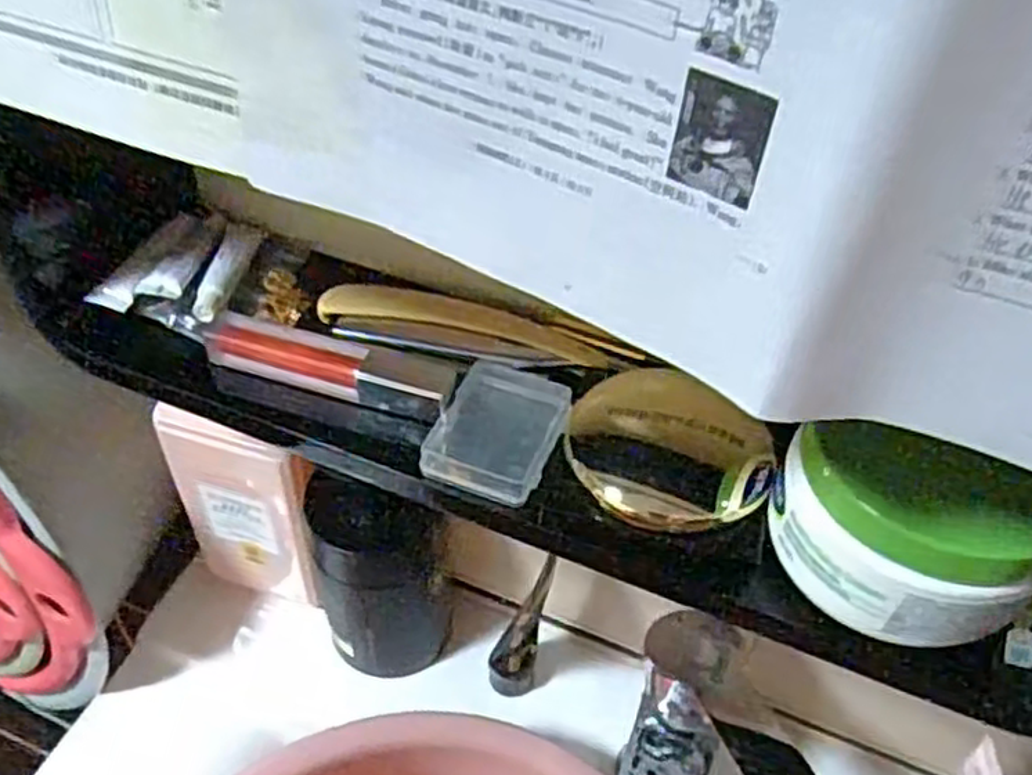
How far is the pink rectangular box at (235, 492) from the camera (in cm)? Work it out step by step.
Opposite edges: (157, 404), (315, 605)
Actual span ≈ 15.9 cm
Span in pixels = √((315 − 157)² + (605 − 404)²) = 256 px
Focal length ≈ 910 px
Depth = focal length × actual span / span in pixels = 910 × 15.9 / 256 = 56.5 cm
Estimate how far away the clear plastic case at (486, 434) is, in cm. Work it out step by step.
Opposite edges: (516, 369), (472, 495)
Actual span ≈ 5.4 cm
Span in pixels = √((516 − 472)² + (495 − 369)²) = 133 px
Depth = focal length × actual span / span in pixels = 910 × 5.4 / 133 = 36.9 cm
